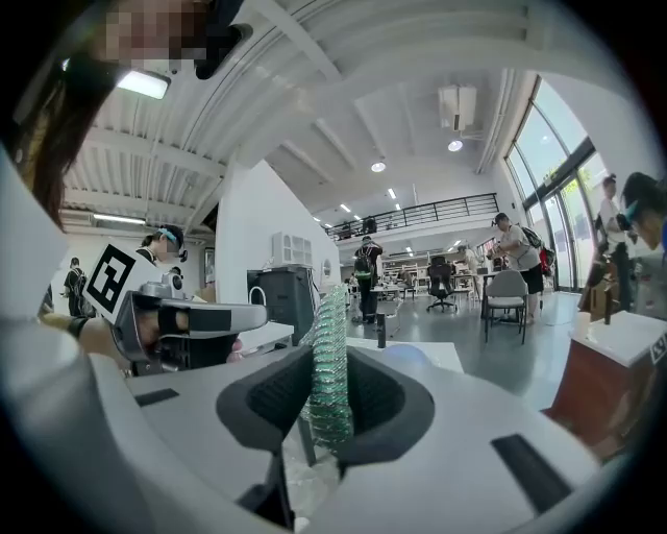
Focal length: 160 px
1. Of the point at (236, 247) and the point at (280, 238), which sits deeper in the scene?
the point at (280, 238)
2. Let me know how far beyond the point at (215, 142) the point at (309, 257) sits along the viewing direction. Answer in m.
2.26 m
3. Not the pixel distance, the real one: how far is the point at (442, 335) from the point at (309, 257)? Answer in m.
2.95 m
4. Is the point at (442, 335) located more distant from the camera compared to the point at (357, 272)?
no
